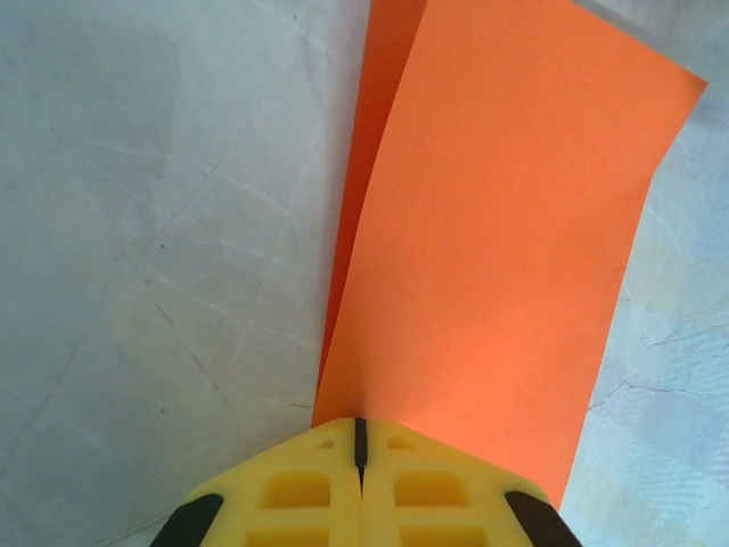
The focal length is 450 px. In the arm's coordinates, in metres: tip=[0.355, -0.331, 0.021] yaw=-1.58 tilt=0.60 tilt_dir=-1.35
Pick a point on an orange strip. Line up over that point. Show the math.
Orange strip: pixel (393, 17)
Going straight down, the gripper lands at: (354, 437)
Gap right in the image ≈ 0.007 m
Gap up in the image ≈ 0.079 m
Image right, in the arm's axes = (cos(yaw), sin(yaw)) = (cos(-1.58), sin(-1.58)) = (-0.009, -1.000)
Image up, in the arm's axes = (-sin(yaw), cos(yaw)) = (1.000, -0.009)
Move = gap right · image right + gap up · image up = 0.007 · (-0.009, -1.000) + 0.079 · (1.000, -0.009) = (0.079, -0.008) m
New position = tip + move = (0.355, -0.331) + (0.079, -0.008) = (0.434, -0.339) m
Length of the move = √(0.079² + (-0.008)²) = 0.079 m
Already lined up (within 0.02 m)? 0.079 ≥ 0.02, so no
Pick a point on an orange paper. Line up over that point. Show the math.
Orange paper: pixel (535, 120)
Going straight down, the gripper lands at: (354, 437)
Gap right in the image ≈ 0.043 m
Gap up in the image ≈ 0.064 m
Image right, in the arm's axes = (cos(yaw), sin(yaw)) = (cos(-1.58), sin(-1.58)) = (-0.009, -1.000)
Image up, in the arm's axes = (-sin(yaw), cos(yaw)) = (1.000, -0.009)
Move = gap right · image right + gap up · image up = 0.043 · (-0.009, -1.000) + 0.064 · (1.000, -0.009) = (0.064, -0.044) m
New position = tip + move = (0.355, -0.331) + (0.064, -0.044) = (0.419, -0.375) m
Length of the move = √(0.064² + (-0.044)²) = 0.078 m
Already lined up (within 0.02 m)? 0.078 ≥ 0.02, so no
